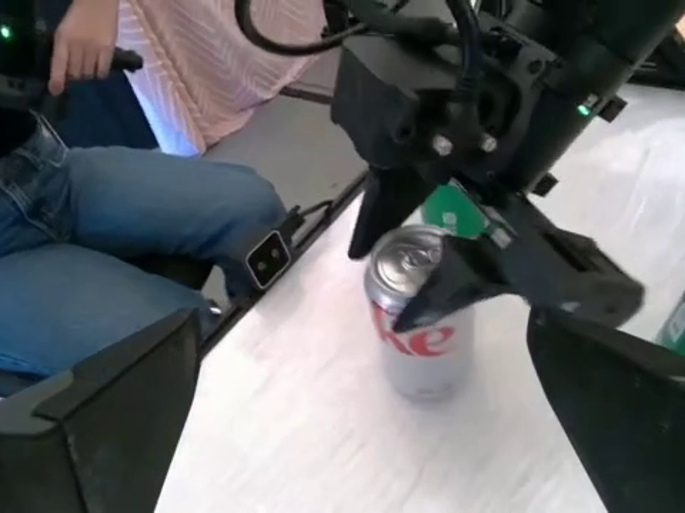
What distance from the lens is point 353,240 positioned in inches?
10.99

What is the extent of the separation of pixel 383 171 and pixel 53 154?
27.16 inches

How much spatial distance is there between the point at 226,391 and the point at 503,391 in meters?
0.210

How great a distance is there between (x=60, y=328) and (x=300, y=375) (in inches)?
15.58

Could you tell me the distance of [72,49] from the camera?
51.1cm

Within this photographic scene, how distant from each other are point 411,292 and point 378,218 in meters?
0.047

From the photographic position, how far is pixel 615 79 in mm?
183

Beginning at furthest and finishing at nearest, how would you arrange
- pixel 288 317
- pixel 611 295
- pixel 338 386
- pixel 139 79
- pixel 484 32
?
pixel 139 79 > pixel 288 317 > pixel 338 386 > pixel 484 32 > pixel 611 295

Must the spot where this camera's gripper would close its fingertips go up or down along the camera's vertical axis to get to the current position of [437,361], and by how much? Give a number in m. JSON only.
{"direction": "down", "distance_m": 0.048}

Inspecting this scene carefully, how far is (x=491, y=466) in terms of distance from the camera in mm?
300

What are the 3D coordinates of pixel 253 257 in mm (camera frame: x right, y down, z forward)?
(-77, 0, 397)

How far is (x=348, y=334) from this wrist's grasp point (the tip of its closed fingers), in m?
0.279

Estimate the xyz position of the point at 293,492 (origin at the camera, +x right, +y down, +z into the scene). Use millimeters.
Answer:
(-33, 158, 309)

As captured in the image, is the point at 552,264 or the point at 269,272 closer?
the point at 552,264

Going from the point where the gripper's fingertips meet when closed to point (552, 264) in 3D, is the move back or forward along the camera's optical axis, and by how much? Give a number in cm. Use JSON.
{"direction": "forward", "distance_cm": 5.4}

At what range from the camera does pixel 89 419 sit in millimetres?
64

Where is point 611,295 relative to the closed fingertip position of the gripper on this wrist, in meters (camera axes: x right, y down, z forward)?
(0.086, -0.004, 0.051)

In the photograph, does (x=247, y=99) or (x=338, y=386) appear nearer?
(x=338, y=386)

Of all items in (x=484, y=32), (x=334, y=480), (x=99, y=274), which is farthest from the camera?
(x=99, y=274)

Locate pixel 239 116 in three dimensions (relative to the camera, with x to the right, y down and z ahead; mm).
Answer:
(-478, -648, 2111)

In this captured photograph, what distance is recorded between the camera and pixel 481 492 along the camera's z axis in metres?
0.291

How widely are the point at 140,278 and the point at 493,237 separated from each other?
1.893 ft

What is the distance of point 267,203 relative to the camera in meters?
0.700

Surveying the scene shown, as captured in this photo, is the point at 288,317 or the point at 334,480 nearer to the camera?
the point at 334,480

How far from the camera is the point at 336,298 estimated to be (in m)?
0.412

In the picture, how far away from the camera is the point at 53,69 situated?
20.10 inches

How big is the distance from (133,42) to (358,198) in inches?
60.40
